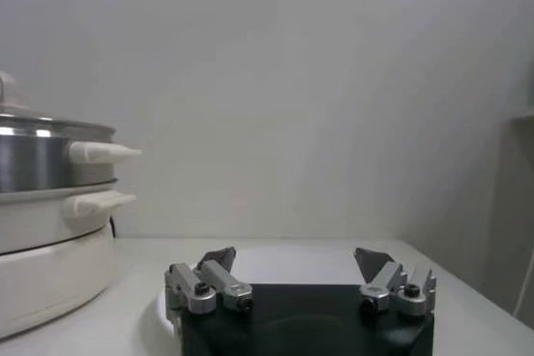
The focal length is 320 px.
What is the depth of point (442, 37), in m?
0.686
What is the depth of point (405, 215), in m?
0.731
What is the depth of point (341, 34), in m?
0.676
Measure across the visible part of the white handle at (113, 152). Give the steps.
True size ~ 9.2 cm
Opposite edges: (69, 152), (140, 152)
Size in the image = 140 - 69 = 71 px
